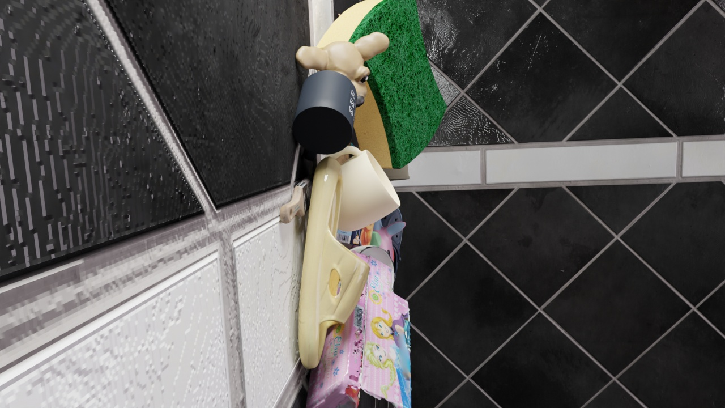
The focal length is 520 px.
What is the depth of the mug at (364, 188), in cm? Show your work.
Edges: (340, 150), (373, 223)
True size ≈ 11.4 cm
Apparent size = √((373 - 340)² + (223 - 150)²) = 80 px
Depth = focal length × true size / apparent size = 520 × 11.4 / 80 = 74.1 cm
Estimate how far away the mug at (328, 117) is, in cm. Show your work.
Edges: (324, 70), (324, 155)
True size ≈ 10.5 cm
Apparent size = 155 - 70 = 85 px
Depth = focal length × true size / apparent size = 520 × 10.5 / 85 = 64.2 cm
